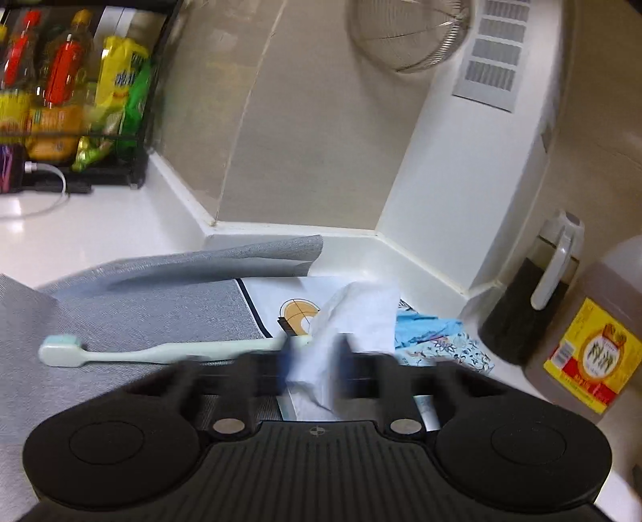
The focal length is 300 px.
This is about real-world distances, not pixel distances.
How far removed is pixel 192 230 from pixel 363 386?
220 millimetres

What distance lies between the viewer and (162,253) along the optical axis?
280mm

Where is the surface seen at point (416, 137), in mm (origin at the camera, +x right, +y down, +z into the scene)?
(121, -165, 336)

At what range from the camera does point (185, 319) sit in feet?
0.625

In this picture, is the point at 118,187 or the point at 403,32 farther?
the point at 118,187

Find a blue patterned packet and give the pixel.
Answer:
(437, 341)

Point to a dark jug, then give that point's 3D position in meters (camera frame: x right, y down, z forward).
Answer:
(534,297), at (0.237, 0.032, 0.268)

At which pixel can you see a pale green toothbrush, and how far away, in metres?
(120,353), 0.140 metres

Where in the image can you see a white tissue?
[353,317]

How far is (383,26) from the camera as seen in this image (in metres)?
0.210

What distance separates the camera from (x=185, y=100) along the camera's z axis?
0.308m

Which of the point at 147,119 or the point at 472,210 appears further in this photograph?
the point at 147,119

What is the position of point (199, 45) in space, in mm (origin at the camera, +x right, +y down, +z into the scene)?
(-159, -293, 285)

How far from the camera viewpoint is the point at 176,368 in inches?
3.17

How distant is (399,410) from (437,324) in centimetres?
20.9

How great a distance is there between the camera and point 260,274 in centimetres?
26.5

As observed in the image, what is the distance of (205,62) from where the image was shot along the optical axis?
10.47 inches

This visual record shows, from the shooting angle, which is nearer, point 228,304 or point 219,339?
point 219,339

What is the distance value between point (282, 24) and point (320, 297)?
0.254 meters

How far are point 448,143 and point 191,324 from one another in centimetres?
32.8

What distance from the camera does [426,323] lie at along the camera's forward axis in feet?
0.812

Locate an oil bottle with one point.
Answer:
(590,341)

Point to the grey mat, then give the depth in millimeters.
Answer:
(141, 317), 173 millimeters
